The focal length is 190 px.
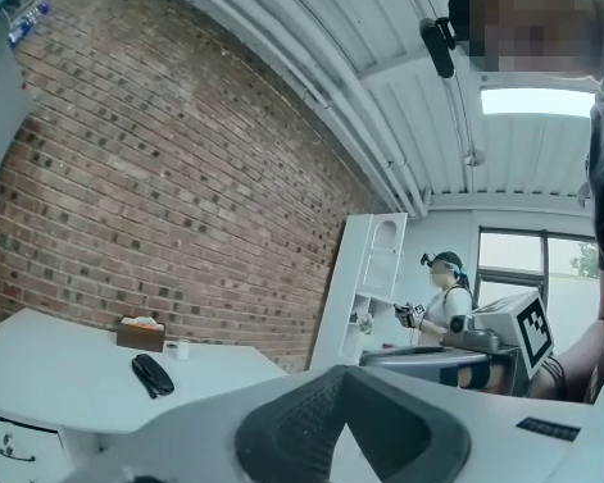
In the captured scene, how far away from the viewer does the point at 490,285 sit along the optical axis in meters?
1.679

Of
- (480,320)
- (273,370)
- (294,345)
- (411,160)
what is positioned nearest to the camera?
(480,320)

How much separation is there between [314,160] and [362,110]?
59.6 cm

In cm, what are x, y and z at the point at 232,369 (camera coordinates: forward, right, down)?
(74.8, -33.2, 55.1)

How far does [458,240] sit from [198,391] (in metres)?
2.805

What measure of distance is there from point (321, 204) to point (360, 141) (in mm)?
740

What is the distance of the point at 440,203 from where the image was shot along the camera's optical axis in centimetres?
225.4

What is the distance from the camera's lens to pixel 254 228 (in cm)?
121.2

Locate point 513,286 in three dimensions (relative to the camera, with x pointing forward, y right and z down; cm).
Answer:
(147.3, 258.3, 46.8)

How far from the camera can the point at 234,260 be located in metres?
1.122

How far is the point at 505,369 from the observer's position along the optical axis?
7.6 centimetres

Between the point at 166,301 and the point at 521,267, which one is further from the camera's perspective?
the point at 521,267

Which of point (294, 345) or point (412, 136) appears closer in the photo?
point (294, 345)

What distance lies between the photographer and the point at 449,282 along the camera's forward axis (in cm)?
95.6

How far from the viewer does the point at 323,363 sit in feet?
4.330

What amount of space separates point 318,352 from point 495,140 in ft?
8.551

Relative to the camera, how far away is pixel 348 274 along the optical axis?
4.847ft
